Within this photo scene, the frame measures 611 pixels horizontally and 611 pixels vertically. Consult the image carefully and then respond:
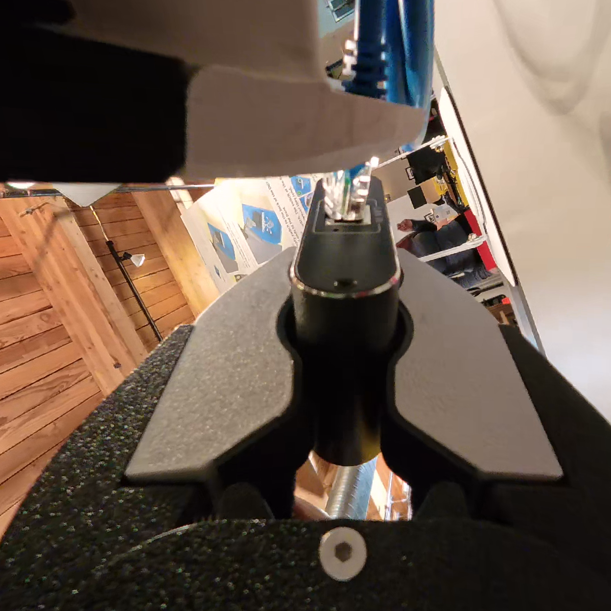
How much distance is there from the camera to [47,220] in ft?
8.62

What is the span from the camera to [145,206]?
382.2 centimetres

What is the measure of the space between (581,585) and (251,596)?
39 mm

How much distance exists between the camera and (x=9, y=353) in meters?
2.52

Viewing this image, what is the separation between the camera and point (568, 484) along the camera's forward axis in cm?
5.9

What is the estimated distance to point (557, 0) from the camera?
0.10m

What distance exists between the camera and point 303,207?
1.889 ft

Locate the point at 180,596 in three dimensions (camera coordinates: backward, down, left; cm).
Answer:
(-5.0, 3.3, 1.4)

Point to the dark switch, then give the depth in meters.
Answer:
(345, 262), 0.080 meters

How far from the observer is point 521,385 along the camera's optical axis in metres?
0.07

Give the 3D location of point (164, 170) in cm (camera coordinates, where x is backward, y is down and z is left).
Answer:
(-5.4, -1.8, 1.8)

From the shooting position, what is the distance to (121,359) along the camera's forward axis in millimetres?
2799
